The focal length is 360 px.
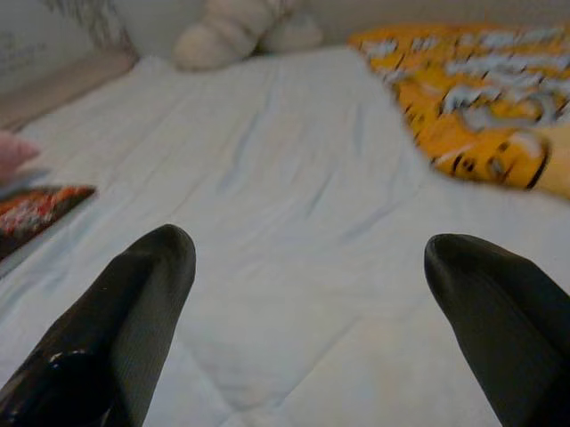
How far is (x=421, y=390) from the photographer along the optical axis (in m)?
0.24

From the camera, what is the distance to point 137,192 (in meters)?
0.48

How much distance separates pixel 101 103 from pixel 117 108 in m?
0.07

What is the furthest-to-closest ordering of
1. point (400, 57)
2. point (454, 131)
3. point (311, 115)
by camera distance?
point (400, 57)
point (311, 115)
point (454, 131)

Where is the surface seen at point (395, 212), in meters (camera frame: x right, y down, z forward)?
(0.118, 0.001, 0.388)

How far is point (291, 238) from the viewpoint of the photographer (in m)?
0.36

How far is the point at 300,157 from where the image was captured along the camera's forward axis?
51.8 cm

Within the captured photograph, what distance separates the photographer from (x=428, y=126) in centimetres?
52.3

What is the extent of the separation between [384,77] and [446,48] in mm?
290

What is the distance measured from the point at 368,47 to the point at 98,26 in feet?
2.73

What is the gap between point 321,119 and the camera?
0.63 meters

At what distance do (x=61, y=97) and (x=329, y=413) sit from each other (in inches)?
39.16

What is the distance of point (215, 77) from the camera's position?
940 mm

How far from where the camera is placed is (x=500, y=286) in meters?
0.07

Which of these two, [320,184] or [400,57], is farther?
[400,57]

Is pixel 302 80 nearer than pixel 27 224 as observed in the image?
No

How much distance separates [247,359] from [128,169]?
1.266ft

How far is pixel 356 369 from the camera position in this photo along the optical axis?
252 millimetres

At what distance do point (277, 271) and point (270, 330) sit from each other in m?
0.06

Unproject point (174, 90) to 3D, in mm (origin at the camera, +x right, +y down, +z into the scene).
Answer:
(-273, -298, 889)

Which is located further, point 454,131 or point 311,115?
point 311,115

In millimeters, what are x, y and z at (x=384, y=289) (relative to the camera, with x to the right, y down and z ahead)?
(82, 65, 302)

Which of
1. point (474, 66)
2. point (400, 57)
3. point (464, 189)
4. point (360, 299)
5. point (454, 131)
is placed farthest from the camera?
point (400, 57)
